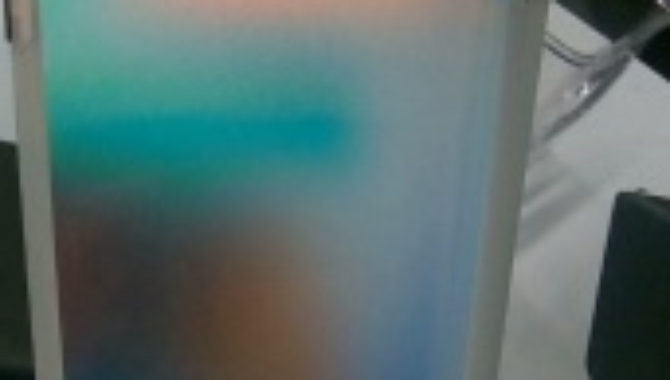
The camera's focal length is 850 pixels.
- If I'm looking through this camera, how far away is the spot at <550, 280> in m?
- around 0.309 m
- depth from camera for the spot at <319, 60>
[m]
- around 0.127 m
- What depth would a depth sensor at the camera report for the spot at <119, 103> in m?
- around 0.118 m
